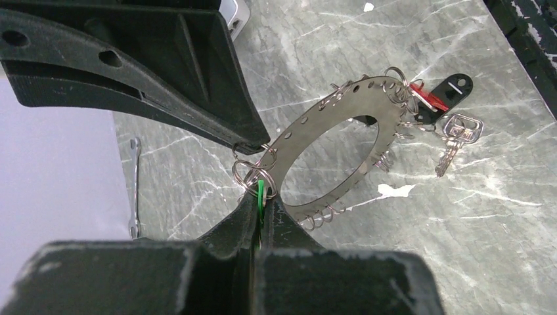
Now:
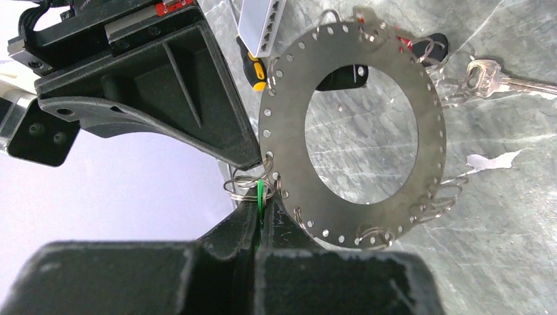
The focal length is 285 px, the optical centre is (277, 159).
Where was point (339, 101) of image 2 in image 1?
[278, 122]
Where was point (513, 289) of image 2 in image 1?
hidden
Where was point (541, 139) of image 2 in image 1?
[429, 177]
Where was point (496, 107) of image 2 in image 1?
[404, 150]
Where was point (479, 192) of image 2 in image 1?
[383, 215]
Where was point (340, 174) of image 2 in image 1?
hidden
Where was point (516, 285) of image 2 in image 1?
hidden
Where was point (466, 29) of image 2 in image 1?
hidden
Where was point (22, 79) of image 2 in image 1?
out of view
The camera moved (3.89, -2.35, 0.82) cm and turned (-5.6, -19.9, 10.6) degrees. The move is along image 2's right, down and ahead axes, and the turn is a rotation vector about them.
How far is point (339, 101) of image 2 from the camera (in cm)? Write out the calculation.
Match in image 1: (278, 122)
Lens distortion: small
With the camera's turn undone = (278, 122) rotated by (5.6, 19.9, -10.6) degrees = (371, 81)
Shift in x = 371 − 339 = 32 px
Pixels from centre = 371 − 277 = 94 px
Depth = (focal length × move right − pixels from centre × move ahead) / shift = (285 × 3.89 − 94 × 0.82) / 32 = (1108.65 − 77.08) / 32 = 1031.57 / 32 = 32.2 cm
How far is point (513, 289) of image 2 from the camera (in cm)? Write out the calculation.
Match in image 1: hidden, so can't triangulate
Estimated depth ≈ 20.7 cm
